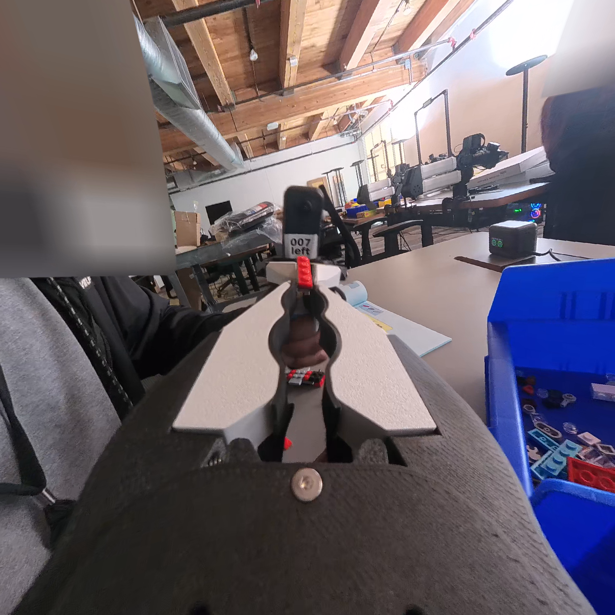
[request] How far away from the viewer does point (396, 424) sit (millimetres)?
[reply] Around 66mm
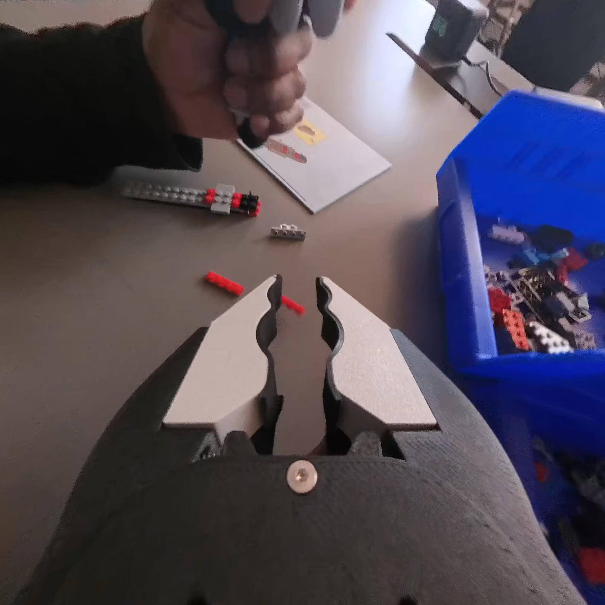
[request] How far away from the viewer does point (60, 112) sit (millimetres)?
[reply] Around 185mm
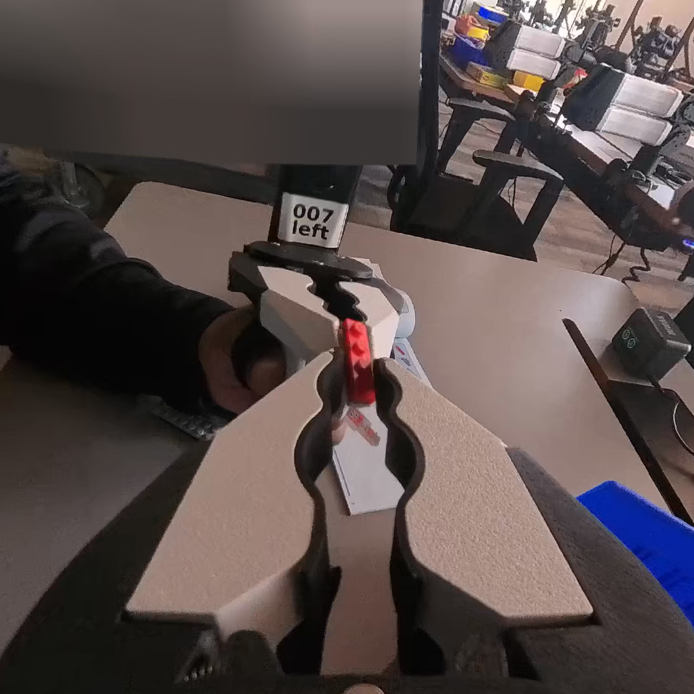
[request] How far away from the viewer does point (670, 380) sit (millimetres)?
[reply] Around 565mm
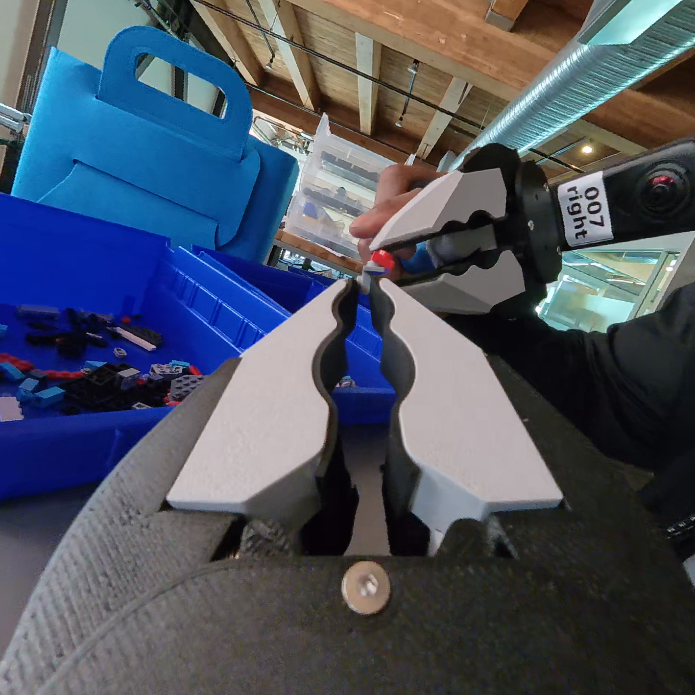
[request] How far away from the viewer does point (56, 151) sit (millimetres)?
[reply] Around 500mm
